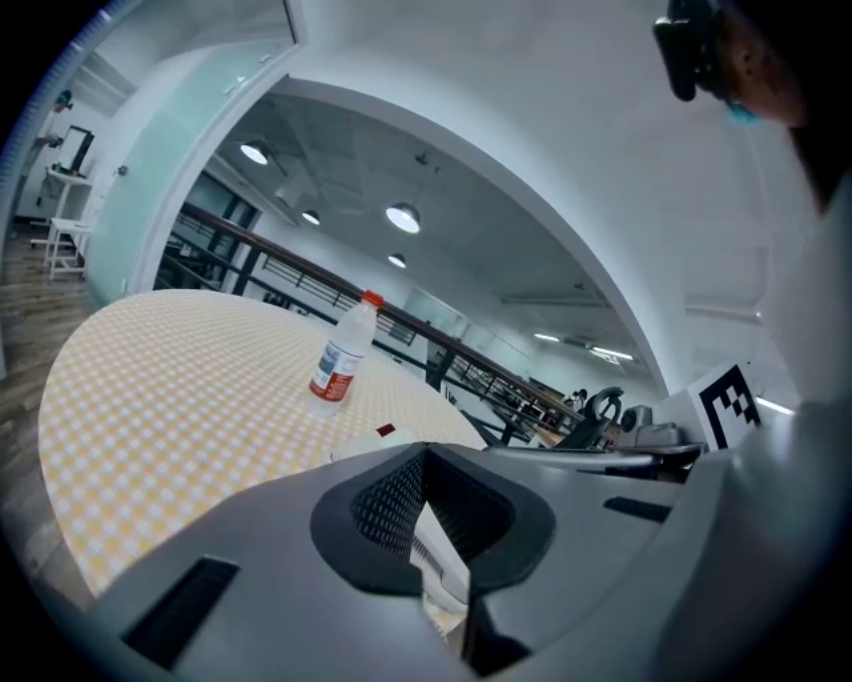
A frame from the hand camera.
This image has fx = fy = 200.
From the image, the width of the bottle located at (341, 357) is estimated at 6.2 centimeters.
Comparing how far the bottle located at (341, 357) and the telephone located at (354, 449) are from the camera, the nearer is the telephone.
